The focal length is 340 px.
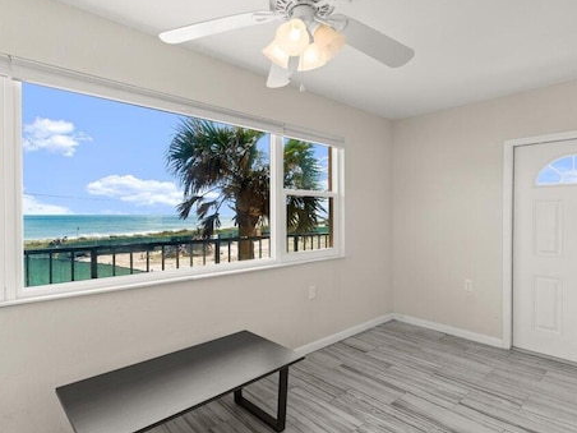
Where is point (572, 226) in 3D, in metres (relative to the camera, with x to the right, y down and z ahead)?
(2.43, 0.09, 3.07)

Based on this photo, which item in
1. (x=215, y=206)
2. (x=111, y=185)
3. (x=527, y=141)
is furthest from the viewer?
(x=527, y=141)

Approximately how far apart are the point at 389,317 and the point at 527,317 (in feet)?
4.41

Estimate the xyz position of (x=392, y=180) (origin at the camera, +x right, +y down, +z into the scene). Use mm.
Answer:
(1232, -427, 4171)

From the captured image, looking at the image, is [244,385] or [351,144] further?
[351,144]

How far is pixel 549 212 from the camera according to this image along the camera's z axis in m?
3.19

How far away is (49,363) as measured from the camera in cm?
176

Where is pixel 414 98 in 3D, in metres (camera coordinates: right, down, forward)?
(1.21, -1.14, 3.39)

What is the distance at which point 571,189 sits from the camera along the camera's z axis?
10.1 feet

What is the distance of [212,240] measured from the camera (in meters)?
2.65

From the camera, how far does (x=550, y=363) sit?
308 cm

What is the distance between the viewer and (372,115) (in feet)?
12.7

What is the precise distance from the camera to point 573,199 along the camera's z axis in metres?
3.06

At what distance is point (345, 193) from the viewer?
3.53 meters

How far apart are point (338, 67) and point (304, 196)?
3.76 feet

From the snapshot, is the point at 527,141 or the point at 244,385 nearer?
the point at 244,385

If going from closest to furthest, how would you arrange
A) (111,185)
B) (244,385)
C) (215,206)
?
(244,385) < (111,185) < (215,206)

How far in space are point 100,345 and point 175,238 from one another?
825 millimetres

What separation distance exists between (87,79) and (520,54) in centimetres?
283

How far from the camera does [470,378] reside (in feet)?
9.08

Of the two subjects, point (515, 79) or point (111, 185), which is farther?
point (515, 79)

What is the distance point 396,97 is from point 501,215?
4.94 ft

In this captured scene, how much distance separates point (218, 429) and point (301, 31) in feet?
7.10
